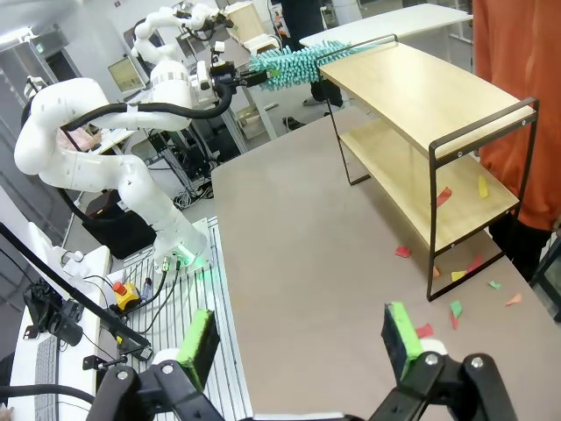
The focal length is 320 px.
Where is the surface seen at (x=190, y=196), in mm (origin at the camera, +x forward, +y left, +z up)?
(2641, 754, 186)

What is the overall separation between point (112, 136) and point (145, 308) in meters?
1.901

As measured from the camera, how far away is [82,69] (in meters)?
4.084

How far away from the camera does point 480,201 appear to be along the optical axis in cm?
47.0

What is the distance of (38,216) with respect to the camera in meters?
2.861

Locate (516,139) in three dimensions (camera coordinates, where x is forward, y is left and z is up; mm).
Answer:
(579, -562, 184)

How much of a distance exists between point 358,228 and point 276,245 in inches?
8.18

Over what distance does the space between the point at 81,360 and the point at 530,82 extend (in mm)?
1396

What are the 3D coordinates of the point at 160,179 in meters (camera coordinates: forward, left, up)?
(2.538, 0.995, 0.324)

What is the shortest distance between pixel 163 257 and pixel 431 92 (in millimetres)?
937

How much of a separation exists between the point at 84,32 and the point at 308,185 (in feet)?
16.943

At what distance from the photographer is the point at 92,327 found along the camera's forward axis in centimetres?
88.6

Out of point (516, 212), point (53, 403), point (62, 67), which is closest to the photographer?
point (516, 212)

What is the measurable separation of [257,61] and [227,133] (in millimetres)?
2005

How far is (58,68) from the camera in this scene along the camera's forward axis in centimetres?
382.0

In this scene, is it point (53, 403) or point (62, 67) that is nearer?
point (53, 403)

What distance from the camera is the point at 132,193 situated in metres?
0.799

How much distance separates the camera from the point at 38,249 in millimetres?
925

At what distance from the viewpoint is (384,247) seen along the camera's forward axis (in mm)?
674

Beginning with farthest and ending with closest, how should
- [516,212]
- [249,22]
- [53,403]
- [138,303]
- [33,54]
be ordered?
1. [33,54]
2. [249,22]
3. [138,303]
4. [53,403]
5. [516,212]

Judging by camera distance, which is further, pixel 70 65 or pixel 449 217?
pixel 70 65

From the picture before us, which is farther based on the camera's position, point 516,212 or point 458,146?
point 516,212

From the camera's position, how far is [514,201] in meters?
0.439
